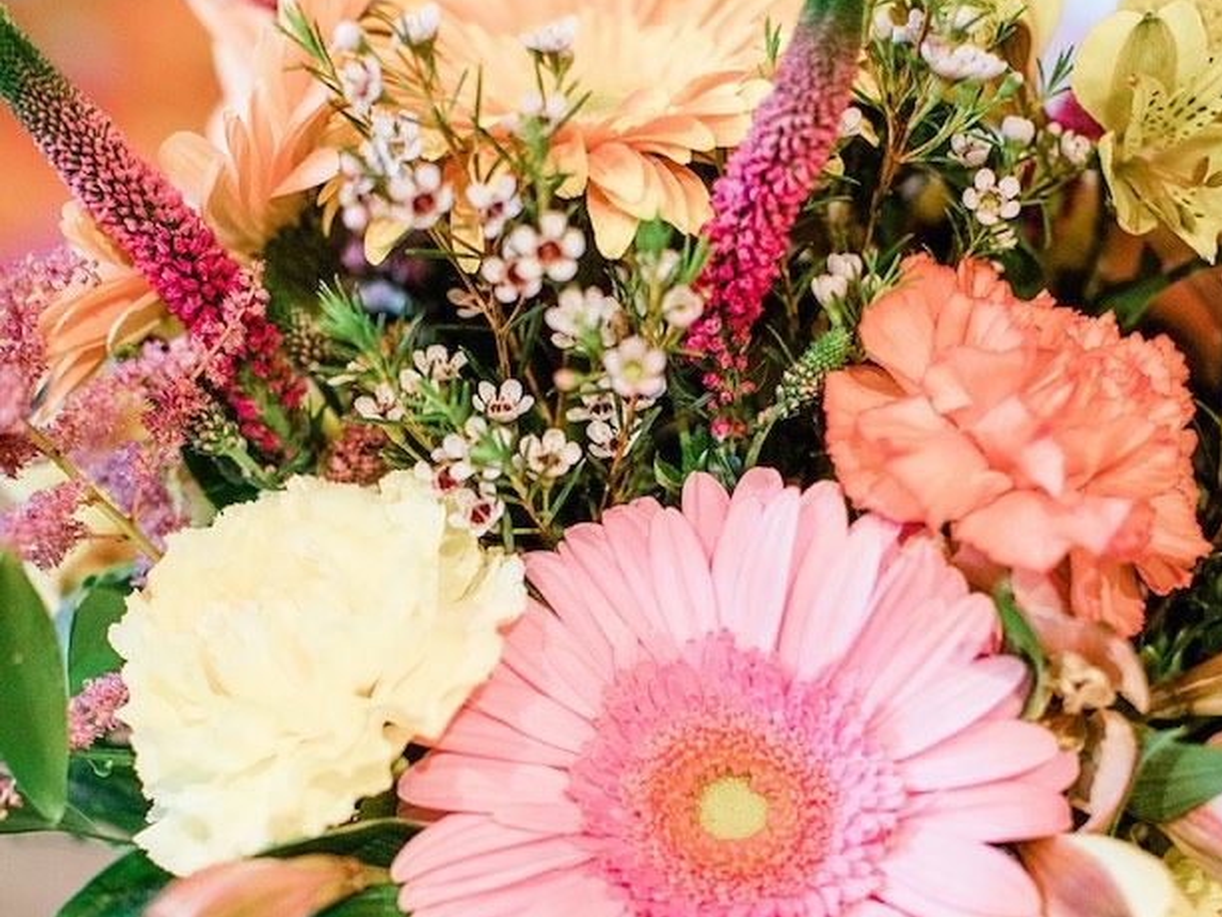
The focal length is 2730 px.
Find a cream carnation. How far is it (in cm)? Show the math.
Location: (302, 660)
Endpoints: (142, 836), (449, 525)
Span in the image = √((449 - 142)² + (836 - 525)²) = 437 px
Physical span ≈ 6.0 cm
Depth = focal length · physical span / span in the image = 2730 · 6.0 / 437 = 37.5 cm
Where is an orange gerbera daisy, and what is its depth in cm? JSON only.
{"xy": [234, 150], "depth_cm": 40.1}
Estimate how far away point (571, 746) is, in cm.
38.4
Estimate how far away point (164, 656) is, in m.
0.376
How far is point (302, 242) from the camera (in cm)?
42.7
